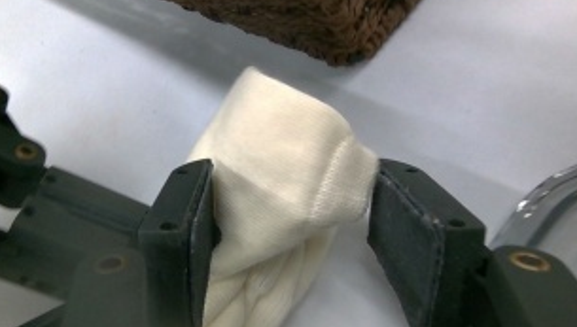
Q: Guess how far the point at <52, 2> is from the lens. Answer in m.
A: 0.289m
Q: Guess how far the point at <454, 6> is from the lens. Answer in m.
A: 0.155m
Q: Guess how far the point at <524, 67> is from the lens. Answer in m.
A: 0.133m
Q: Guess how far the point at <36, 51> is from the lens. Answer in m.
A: 0.258m
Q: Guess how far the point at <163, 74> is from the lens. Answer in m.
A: 0.196m
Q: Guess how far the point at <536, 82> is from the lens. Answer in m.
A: 0.129m
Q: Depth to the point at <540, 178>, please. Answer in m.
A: 0.114m
